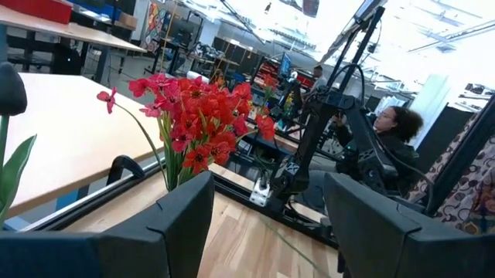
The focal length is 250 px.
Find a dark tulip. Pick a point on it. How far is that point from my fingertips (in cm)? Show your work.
Where the fingertips would meet: pixel (272, 184), depth ≈ 11.0 cm
Dark tulip: pixel (12, 91), depth ≈ 20.6 cm
Ahead = object depth − fingertip depth = 20.6 − 11.0 = 9.6 cm
Right of the fingertips ≈ -20.6 cm
Down from the fingertips ≈ -6.0 cm
Straight-line distance = √(ahead² + right² + down²) = √(9.6² + (-20.6)² + (-6.0)²) = 23.5 cm
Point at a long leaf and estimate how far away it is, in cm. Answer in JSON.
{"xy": [14, 166], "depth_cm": 22.2}
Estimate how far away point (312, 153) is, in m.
0.71
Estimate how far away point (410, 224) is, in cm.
6.3
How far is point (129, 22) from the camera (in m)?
4.48
